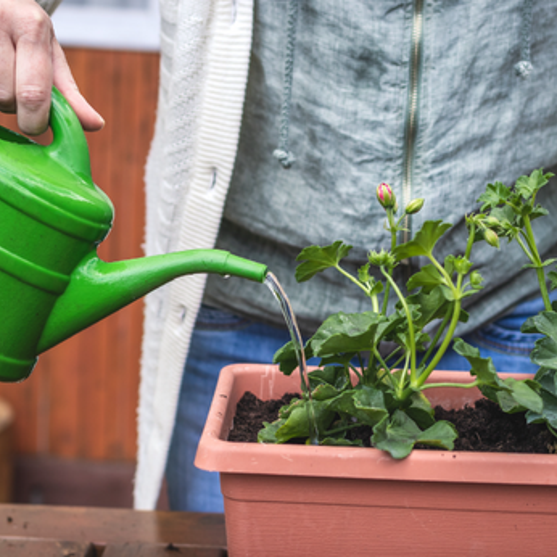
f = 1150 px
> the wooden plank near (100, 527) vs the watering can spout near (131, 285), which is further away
The wooden plank.
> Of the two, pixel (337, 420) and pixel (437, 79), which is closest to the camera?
Pixel (337, 420).
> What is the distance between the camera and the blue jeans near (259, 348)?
About 108.8 centimetres.
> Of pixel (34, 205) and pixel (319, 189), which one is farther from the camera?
Pixel (319, 189).
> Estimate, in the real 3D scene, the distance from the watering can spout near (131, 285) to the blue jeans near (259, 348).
About 34.2 centimetres.
